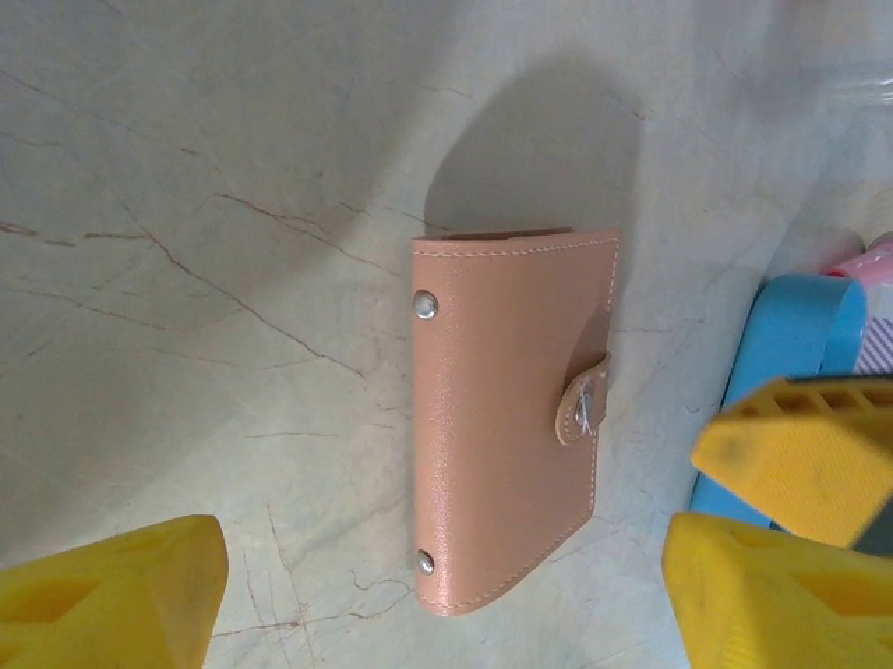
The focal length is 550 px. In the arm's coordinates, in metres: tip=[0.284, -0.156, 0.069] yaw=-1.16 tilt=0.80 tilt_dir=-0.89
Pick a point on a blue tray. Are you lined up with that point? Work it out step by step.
Blue tray: at (796, 350)
Where the gripper would land if lowered straight down: (286, 447)
Error right in the image ≈ 0.286 m
Error up in the image ≈ -0.029 m, ignoring height (the point only appears above the landing spot because of the viewpoint)
Image right, in the arm's axes = (cos(yaw), sin(yaw)) = (cos(-1.16), sin(-1.16)) = (0.399, -0.917)
Image up, in the arm's axes = (-sin(yaw), cos(yaw)) = (0.917, 0.399)
Move = error right × image right + error up × image up = 0.286 × (0.399, -0.917) + (-0.029) × (0.917, 0.399) = (0.088, -0.274) m
New position = tip + move = (0.284, -0.156) + (0.088, -0.274) = (0.372, -0.430) m
Length of the move = √(0.088² + (-0.274)²) = 0.288 m
Lined up (within 0.02 m)? 0.288 ≥ 0.02, so no
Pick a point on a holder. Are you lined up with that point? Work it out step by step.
Holder: at (509, 420)
Where the gripper would land if lowered straight down: (286, 447)
Error right in the image ≈ 0.054 m
Error up in the image ≈ -0.003 m
Image right, in the arm's axes = (cos(yaw), sin(yaw)) = (cos(-1.16), sin(-1.16)) = (0.399, -0.917)
Image up, in the arm's axes = (-sin(yaw), cos(yaw)) = (0.917, 0.399)
Move = error right × image right + error up × image up = 0.054 × (0.399, -0.917) + (-0.003) × (0.917, 0.399) = (0.019, -0.051) m
New position = tip + move = (0.284, -0.156) + (0.019, -0.051) = (0.303, -0.207) m
Length of the move = √(0.019² + (-0.051)²) = 0.054 m
Lined up (within 0.02 m)? 0.054 ≥ 0.02, so no
